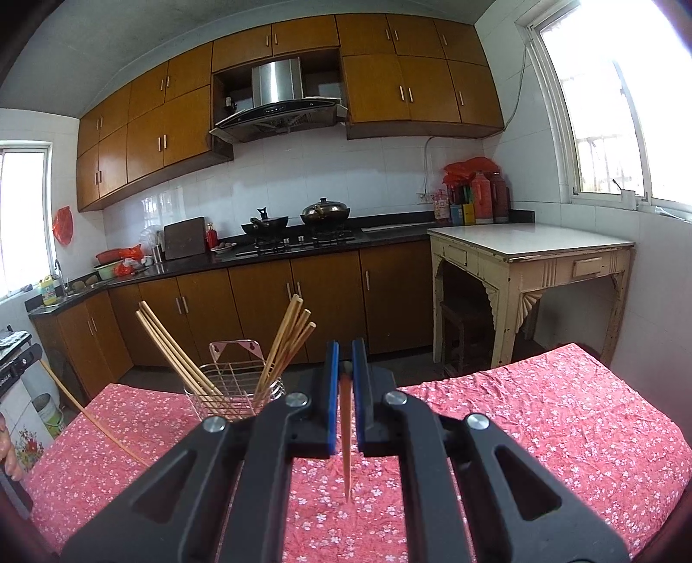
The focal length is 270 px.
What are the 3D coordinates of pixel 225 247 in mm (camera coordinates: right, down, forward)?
(-838, -248, 1732)

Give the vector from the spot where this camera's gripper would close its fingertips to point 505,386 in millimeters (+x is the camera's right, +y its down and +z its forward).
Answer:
(292, 153, 266)

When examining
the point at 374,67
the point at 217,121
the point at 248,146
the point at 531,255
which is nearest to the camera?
the point at 531,255

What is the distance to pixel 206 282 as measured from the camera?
1389 millimetres

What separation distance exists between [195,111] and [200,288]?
1.176 m

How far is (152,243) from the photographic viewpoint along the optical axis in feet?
5.830

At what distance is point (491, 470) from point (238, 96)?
2.294 metres

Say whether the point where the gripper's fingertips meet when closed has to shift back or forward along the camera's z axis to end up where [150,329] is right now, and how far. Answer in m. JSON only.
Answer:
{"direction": "forward", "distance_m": 0.167}

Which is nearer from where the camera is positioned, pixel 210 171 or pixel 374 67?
pixel 374 67

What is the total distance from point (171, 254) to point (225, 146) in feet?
3.101

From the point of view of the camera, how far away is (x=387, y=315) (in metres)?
1.484

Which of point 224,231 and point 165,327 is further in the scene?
point 224,231

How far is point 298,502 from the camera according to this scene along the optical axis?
0.792 feet

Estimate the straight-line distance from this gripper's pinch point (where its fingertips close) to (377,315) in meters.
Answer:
1.375

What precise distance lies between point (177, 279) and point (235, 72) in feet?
4.761

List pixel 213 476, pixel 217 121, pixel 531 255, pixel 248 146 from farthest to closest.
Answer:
pixel 248 146 → pixel 217 121 → pixel 531 255 → pixel 213 476

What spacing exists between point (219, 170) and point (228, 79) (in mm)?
719

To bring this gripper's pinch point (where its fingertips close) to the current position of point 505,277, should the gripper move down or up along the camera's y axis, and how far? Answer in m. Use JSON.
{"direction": "up", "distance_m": 0.051}

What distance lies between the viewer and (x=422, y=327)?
4.975ft

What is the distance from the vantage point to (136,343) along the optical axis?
1.497 m

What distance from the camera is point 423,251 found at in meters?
1.388

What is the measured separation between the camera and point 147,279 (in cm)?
137.2

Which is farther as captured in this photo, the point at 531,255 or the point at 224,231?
the point at 224,231

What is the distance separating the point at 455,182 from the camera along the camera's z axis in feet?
5.524

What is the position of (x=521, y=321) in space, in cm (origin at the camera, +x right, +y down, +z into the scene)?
(52.9, 11.4, 66.4)

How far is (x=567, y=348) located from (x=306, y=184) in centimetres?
178.5

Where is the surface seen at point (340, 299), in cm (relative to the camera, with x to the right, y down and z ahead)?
(-2.7, 9.0, 144.6)
